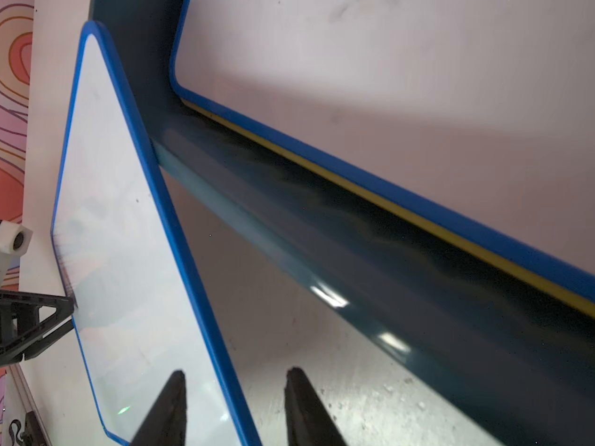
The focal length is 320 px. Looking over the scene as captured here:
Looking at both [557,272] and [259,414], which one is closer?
[557,272]

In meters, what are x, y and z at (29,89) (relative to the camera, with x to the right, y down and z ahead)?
(-0.480, -0.224, 0.480)

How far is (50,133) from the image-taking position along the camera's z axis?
0.416 meters

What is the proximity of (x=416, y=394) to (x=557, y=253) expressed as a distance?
8.4cm

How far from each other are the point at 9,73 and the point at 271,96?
2.100 ft

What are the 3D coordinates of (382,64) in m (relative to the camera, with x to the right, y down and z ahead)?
(0.025, -0.046, 0.102)

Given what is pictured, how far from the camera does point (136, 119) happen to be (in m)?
0.120

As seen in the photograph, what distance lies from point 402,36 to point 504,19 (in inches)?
0.93

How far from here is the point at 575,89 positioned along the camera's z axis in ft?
0.270

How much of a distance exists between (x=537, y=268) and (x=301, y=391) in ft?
0.218

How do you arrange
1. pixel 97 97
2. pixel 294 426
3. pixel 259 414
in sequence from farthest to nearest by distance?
1. pixel 259 414
2. pixel 97 97
3. pixel 294 426

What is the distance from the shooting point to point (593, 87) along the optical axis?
81 millimetres

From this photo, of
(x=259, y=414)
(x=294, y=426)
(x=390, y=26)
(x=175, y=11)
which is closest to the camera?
(x=294, y=426)

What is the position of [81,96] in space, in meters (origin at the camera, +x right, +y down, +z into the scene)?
(-0.112, -0.062, 0.144)

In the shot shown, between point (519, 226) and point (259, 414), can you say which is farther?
point (259, 414)

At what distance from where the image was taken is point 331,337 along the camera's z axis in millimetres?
167

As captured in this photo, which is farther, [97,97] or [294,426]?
[97,97]

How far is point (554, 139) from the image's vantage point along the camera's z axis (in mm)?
85

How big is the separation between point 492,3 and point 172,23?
0.506 ft

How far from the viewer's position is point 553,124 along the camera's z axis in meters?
0.085

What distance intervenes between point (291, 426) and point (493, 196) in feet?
0.253

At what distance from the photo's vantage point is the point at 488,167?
92 millimetres

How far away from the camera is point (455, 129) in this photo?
9.4cm
